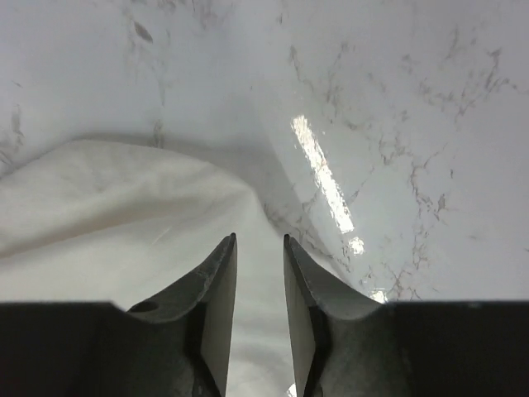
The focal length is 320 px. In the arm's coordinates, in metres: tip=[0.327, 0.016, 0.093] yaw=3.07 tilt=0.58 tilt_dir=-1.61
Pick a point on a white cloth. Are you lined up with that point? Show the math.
White cloth: pixel (105, 219)
Where the gripper would land: (262, 196)
Error right in the picture ≈ -0.106 m
Error up in the picture ≈ -0.012 m
Picture right, in the arm's axes = (cos(yaw), sin(yaw)) = (cos(3.07), sin(3.07)) = (-0.997, 0.072)
Picture up, in the arm's axes = (-sin(yaw), cos(yaw)) = (-0.072, -0.997)
Move = error right · picture right + error up · picture up = -0.106 · (-0.997, 0.072) + (-0.012) · (-0.072, -0.997) = (0.107, 0.004) m
Target = tip + move = (0.327, 0.016) + (0.107, 0.004) = (0.434, 0.020) m
Distance to move = √(0.107² + 0.004²) = 0.107 m
Lined up (within 0.02 m)? 0.107 ≥ 0.02, so no
